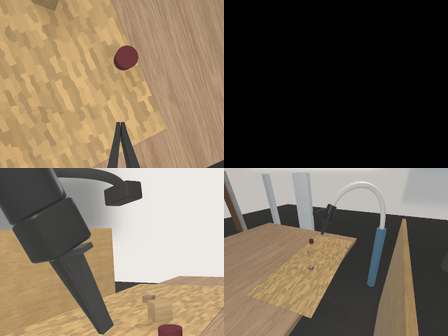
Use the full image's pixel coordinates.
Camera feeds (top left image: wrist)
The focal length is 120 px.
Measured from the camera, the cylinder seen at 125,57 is 17.6 centimetres away.
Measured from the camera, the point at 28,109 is 19.3 centimetres away.
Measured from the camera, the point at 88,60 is 20.2 centimetres away.
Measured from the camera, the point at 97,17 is 20.3 centimetres away.
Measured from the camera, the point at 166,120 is 21.7 centimetres away.
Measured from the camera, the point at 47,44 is 19.5 centimetres away.
